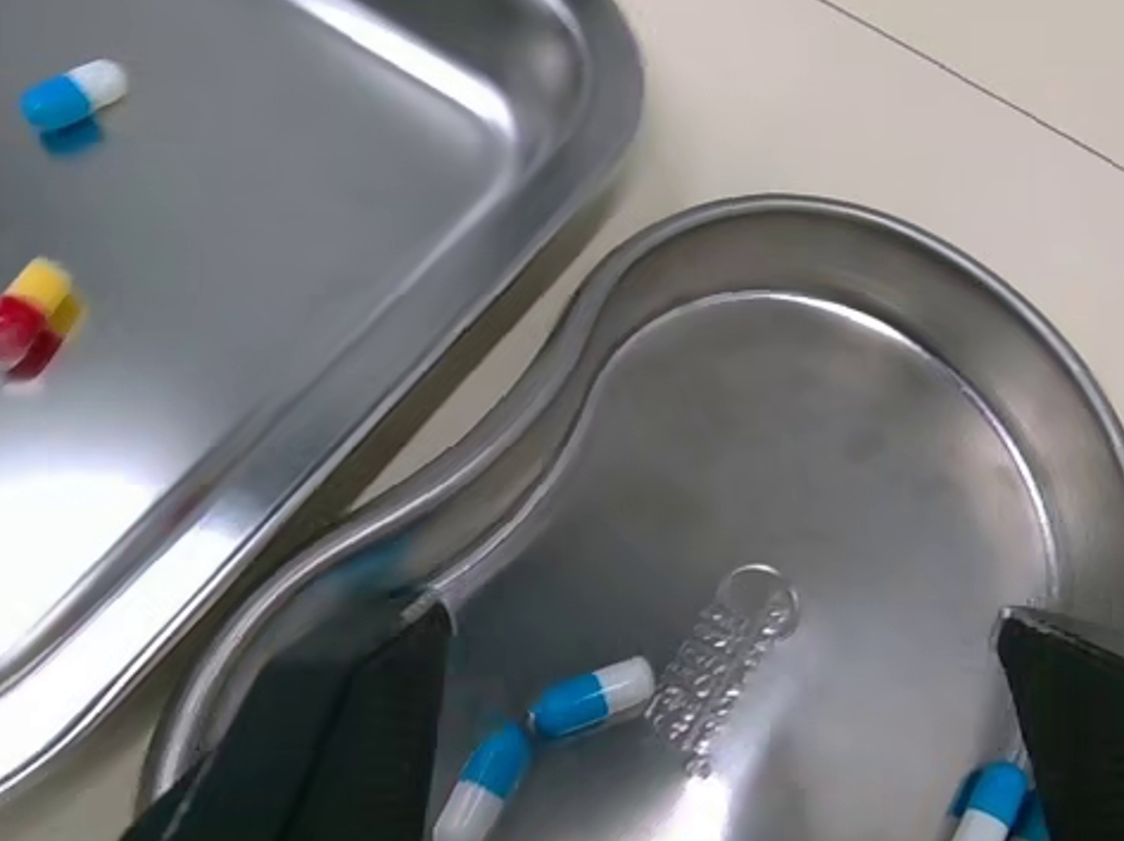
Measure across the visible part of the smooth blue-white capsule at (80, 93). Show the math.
Actual size: about 2.2 cm
Endpoints: (24, 116), (125, 75)
Apparent size = sqrt((125 - 24)^2 + (116 - 75)^2) = 109 px
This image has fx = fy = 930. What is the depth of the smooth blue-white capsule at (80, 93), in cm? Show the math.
Distance = focal length * actual size / apparent size = 930 * 2.2 / 109 = 18.8 cm
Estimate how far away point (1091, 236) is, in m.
0.228
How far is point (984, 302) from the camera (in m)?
0.182
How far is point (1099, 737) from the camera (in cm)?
8.1
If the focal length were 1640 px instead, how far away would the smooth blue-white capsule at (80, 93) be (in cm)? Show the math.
Distance = focal length * actual size / apparent size = 1640 * 2.2 / 109 = 33.1 cm
